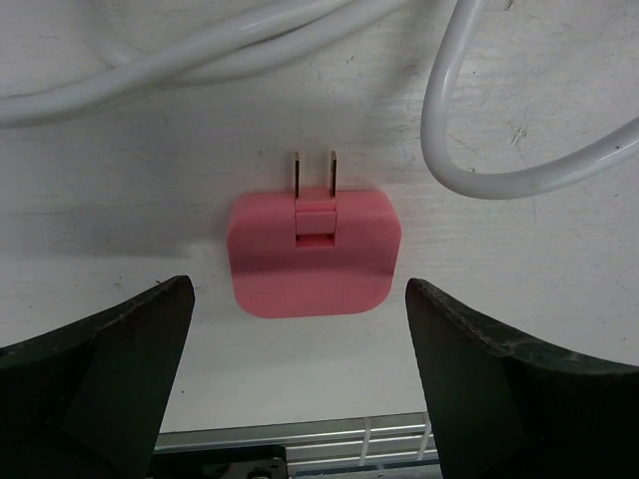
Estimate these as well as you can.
Are you pointing at the pink plug closely enough that the miss is under 2.6cm?
A. Yes
B. No
A
